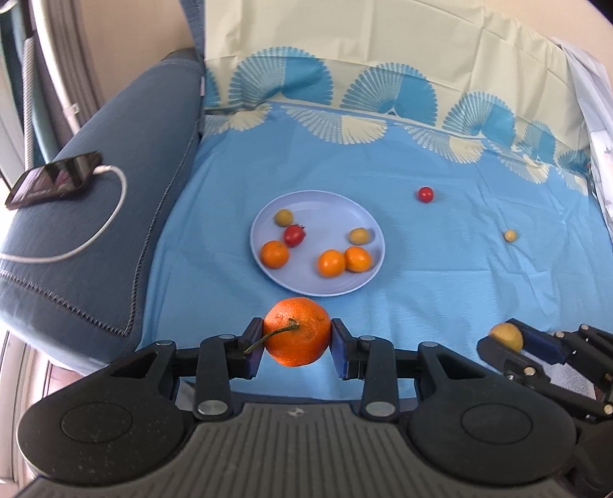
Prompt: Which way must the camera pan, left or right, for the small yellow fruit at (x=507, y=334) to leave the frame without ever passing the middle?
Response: left

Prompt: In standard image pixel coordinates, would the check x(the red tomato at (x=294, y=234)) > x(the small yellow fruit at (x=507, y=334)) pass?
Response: no

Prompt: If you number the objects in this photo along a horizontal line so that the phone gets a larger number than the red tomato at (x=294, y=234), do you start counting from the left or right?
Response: right

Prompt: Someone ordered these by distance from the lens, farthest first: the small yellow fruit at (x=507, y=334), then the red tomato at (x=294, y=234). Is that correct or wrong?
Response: wrong

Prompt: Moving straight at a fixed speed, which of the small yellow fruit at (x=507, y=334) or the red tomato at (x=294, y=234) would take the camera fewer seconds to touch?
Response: the small yellow fruit

